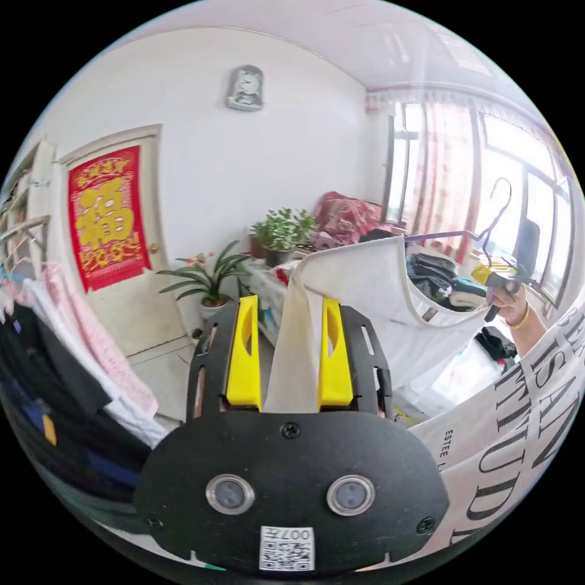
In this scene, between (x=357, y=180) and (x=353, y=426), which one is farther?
(x=357, y=180)

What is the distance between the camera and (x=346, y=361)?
0.247ft

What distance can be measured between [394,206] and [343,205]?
0.816 meters

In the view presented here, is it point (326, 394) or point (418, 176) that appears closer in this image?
point (326, 394)

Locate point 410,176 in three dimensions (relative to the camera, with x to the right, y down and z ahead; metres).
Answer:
(1.389, -1.441, 1.459)

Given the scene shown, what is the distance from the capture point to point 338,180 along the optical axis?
141.7 cm

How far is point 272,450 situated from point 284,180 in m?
1.462

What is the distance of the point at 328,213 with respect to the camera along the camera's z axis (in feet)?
5.017

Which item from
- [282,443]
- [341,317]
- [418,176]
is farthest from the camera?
[418,176]

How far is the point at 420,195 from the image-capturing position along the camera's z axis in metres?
1.454

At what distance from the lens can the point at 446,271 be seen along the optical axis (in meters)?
0.759

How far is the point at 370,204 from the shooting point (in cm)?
166.7

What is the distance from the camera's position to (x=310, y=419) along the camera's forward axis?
4.9cm

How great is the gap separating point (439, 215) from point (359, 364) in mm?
2267

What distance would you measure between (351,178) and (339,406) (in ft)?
6.576

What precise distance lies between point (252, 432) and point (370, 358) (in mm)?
63

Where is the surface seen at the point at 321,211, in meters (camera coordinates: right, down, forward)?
(0.260, -0.823, 1.515)

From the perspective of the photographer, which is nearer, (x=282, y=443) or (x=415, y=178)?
(x=282, y=443)

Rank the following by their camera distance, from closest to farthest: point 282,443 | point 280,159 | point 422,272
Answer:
point 282,443 → point 422,272 → point 280,159

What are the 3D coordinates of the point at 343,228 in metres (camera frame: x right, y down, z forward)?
(0.465, -0.645, 1.494)

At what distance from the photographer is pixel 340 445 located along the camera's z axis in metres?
0.041

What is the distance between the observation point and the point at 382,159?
1.427 meters

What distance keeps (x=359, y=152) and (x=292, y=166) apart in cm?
85.7
